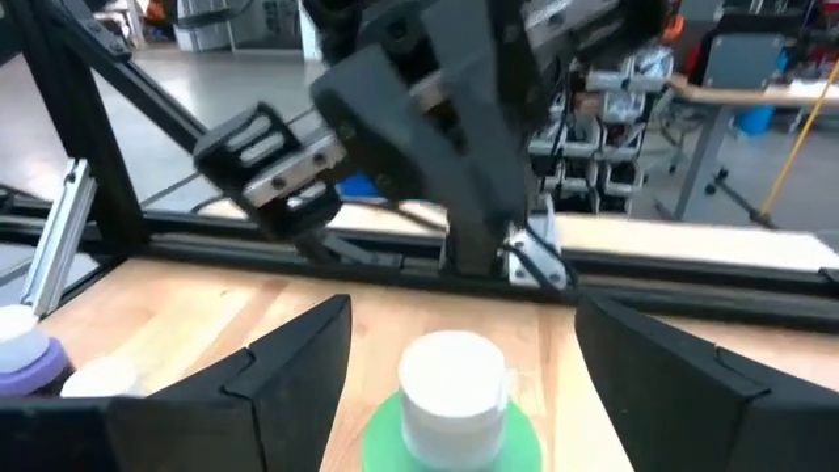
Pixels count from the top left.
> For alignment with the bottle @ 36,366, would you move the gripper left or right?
Left
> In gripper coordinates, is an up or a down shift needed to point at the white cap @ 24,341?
Down
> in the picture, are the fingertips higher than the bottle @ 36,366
Yes
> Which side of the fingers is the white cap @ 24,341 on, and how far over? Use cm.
Left: 20.9cm
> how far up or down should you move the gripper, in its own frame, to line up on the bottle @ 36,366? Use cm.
Down: 8.1cm
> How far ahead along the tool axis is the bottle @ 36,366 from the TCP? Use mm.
83mm
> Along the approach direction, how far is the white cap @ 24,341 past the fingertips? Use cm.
8.3cm
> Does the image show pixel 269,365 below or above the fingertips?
Below
